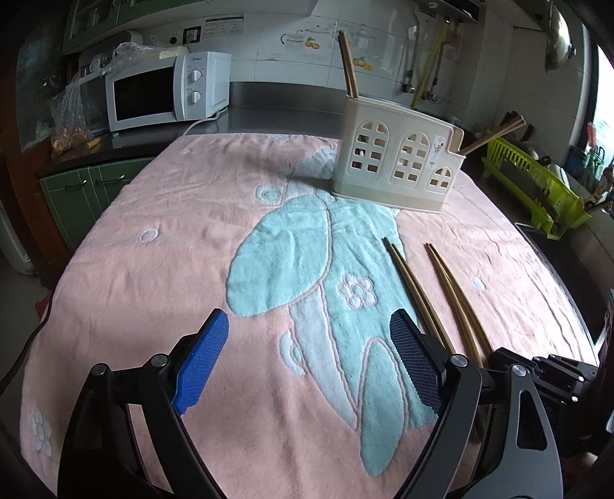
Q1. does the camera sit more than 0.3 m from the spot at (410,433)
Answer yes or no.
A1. No.

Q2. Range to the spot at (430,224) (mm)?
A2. 312 mm.

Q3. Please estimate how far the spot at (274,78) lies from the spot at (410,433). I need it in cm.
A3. 116.7 cm.

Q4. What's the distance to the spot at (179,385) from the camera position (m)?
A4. 0.061 m.

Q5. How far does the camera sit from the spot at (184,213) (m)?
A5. 0.260 m.

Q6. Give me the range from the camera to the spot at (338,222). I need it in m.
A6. 0.287 m.

